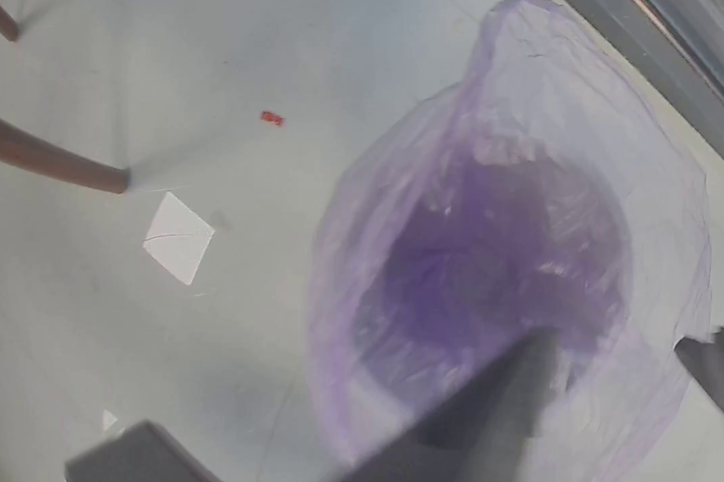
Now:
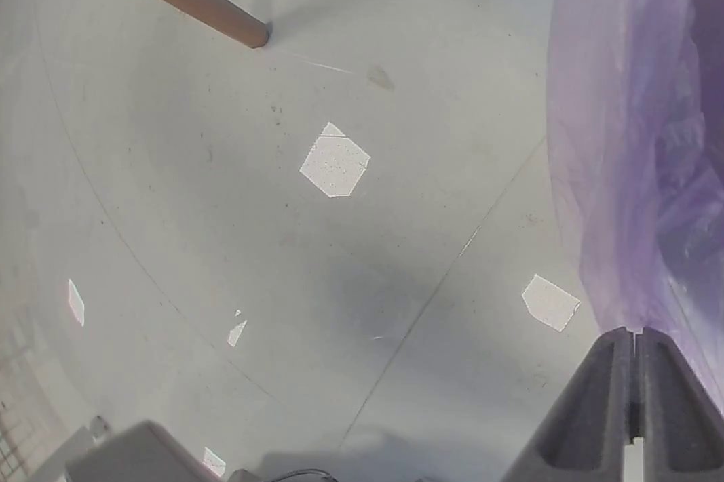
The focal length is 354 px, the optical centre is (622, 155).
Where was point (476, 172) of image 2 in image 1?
[305, 293]
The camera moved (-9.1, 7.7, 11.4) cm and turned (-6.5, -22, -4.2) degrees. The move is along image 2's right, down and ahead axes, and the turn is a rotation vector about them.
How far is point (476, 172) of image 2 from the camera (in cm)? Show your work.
Same point in image 1: (305, 293)
Lens distortion: too large to triangulate
Depth ≈ 31.7 cm
